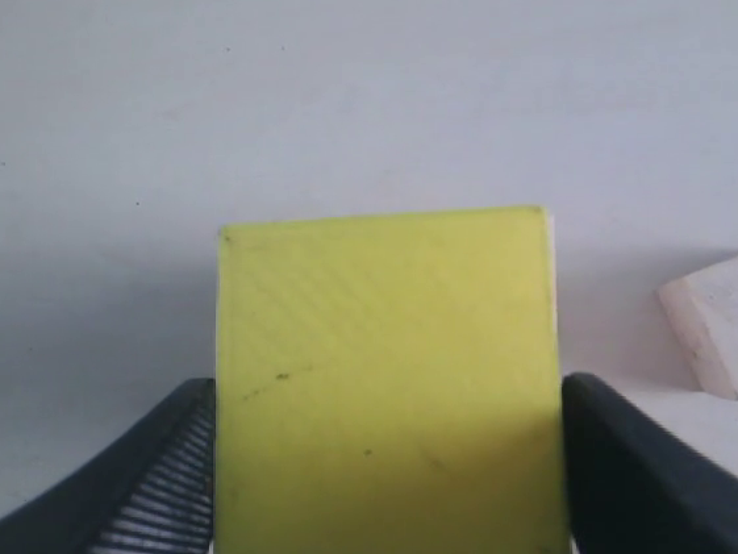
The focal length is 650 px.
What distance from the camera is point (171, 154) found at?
0.291m

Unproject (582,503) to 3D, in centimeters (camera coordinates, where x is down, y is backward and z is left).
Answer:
(3.8, -11.1, -3.6)

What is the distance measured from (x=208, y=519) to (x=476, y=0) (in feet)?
0.745

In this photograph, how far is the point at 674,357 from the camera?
23.4 cm

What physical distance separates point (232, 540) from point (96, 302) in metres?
0.210

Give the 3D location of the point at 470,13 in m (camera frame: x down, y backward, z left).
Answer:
(-0.109, -0.264, -0.042)

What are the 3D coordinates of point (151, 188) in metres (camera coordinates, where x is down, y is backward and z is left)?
(-0.040, -0.292, 0.097)

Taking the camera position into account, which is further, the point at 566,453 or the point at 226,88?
the point at 226,88

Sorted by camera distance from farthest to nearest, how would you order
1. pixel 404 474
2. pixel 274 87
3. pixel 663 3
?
pixel 274 87, pixel 663 3, pixel 404 474

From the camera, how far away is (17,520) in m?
0.077

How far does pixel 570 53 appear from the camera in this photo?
0.252 meters

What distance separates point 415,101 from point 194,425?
0.192 m

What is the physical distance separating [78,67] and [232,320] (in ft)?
0.810

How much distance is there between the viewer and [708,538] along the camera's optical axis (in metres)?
0.071

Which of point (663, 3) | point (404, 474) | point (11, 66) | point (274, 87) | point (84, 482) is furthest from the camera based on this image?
point (11, 66)

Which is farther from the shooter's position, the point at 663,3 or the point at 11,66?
the point at 11,66

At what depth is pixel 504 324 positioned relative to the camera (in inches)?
4.28

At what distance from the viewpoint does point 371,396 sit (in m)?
0.111

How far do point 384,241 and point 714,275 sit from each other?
0.436ft

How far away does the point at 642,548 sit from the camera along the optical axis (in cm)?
9.0

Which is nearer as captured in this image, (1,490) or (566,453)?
(566,453)

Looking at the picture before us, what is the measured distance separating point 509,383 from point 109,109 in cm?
25.8

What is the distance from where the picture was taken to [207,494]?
4.46 inches
